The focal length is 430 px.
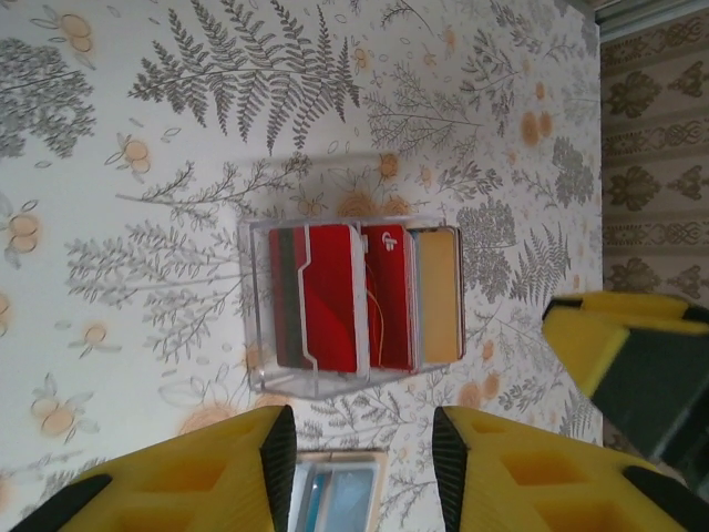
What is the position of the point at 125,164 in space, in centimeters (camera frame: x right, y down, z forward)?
(-11.8, -5.2, 21.7)

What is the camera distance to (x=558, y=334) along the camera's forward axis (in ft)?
0.662

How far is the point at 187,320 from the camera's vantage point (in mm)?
239

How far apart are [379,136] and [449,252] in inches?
4.57

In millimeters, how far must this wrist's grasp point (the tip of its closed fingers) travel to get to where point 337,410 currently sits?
229

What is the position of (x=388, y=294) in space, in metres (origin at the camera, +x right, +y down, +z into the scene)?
(0.018, 0.016, 0.259)

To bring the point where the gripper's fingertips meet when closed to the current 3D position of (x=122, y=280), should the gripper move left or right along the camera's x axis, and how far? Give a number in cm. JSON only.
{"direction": "left", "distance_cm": 12.1}

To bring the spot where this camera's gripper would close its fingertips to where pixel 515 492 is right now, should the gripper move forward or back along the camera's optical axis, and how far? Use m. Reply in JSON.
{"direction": "back", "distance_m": 0.037}

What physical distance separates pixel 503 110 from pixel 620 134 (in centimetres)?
34.3

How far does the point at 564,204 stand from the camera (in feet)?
1.800

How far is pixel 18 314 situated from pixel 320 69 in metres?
0.226

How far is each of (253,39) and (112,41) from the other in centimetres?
8.0

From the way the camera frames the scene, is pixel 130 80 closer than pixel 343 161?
Yes

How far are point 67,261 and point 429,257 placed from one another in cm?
19.3

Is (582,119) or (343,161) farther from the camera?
(582,119)

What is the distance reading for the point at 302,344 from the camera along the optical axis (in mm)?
258

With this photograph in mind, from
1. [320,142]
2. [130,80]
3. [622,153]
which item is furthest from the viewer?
[622,153]

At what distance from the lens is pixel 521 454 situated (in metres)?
0.069

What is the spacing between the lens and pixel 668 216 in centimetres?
62.6

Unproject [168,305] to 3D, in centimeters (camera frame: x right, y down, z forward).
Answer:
(-10.2, 2.1, 23.2)

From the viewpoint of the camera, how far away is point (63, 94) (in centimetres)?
19.9

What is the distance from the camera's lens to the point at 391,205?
0.343 m

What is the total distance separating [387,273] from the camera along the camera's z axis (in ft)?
0.847

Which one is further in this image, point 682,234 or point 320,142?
point 682,234

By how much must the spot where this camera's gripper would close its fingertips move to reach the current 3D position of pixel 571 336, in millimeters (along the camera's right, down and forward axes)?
(95, -3, 102)

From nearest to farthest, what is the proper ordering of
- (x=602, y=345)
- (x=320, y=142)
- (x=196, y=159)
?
(x=602, y=345)
(x=196, y=159)
(x=320, y=142)
